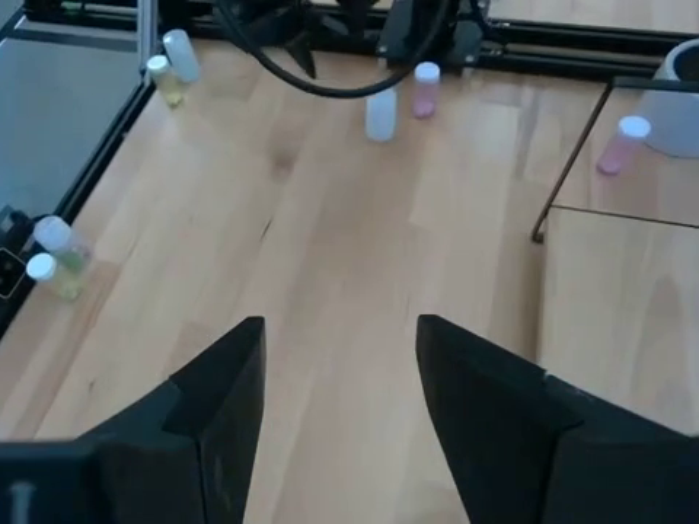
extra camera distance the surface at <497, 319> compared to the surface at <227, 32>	102 mm.
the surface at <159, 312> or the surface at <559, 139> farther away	The surface at <559, 139>.
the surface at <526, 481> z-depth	72 mm.
